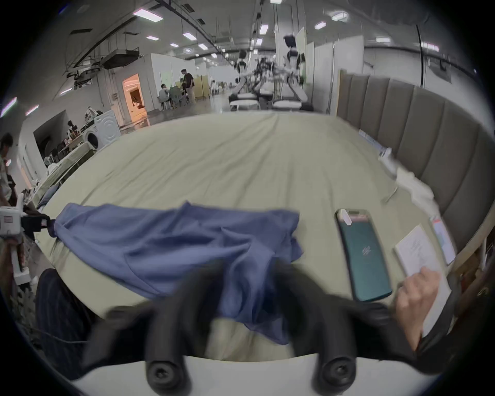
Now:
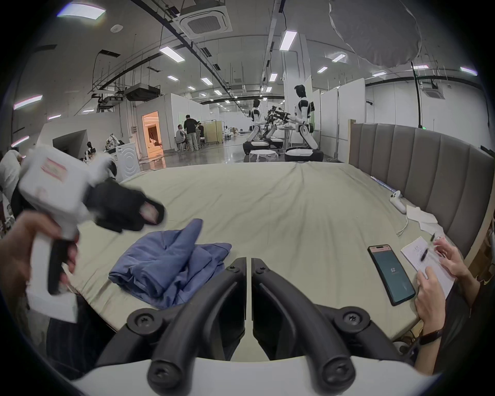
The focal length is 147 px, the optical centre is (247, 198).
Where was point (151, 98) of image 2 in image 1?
[130, 61]
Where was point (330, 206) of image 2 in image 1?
[297, 155]
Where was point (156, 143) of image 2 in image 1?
[140, 106]
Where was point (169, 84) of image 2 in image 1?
[149, 44]
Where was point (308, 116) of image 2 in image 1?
[297, 68]
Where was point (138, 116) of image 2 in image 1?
[118, 82]
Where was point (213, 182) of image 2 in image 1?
[177, 135]
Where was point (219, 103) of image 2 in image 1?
[205, 58]
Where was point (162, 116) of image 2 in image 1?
[143, 78]
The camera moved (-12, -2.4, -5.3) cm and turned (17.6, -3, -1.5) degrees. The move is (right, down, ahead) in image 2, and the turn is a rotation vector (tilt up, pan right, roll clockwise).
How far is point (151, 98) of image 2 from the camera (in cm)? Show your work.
Match in image 1: (130, 61)
Lens distortion: too large to triangulate
Depth ≈ 526.5 cm
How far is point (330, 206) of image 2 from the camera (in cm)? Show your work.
Match in image 1: (297, 155)
Lens distortion: too large to triangulate
Depth ≈ 45.7 cm
